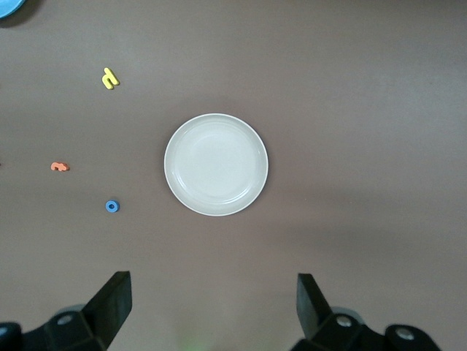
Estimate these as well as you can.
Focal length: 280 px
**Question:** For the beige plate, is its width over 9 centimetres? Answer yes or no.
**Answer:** yes

